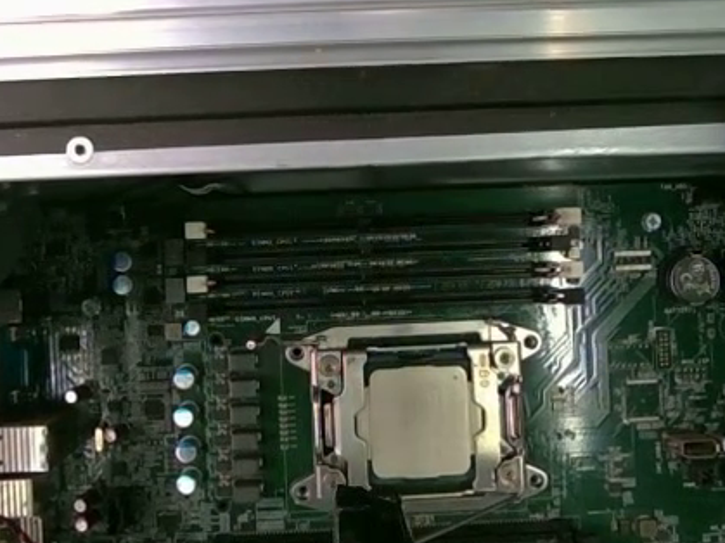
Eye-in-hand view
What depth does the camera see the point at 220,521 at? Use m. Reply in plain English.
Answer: The distance from the camera to the point at 220,521 is 0.274 m.
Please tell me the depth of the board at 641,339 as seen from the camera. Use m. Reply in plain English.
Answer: The estimated depth of the board at 641,339 from the camera is 0.284 m.
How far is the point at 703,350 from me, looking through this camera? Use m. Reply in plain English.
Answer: Measured from the camera, the point at 703,350 is 0.286 m away.
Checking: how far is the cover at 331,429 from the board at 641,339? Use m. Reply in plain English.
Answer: The board at 641,339 lies at a distance from the cover at 331,429 of about 0.131 m.
